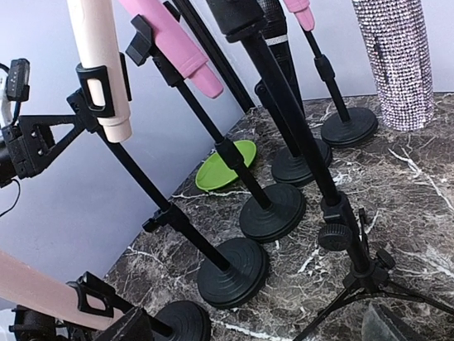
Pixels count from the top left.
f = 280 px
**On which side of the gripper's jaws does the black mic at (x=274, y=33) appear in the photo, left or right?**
right

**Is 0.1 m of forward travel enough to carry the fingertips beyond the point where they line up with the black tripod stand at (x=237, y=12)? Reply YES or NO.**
YES

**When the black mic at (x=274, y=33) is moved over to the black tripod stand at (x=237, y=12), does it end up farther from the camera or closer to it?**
closer

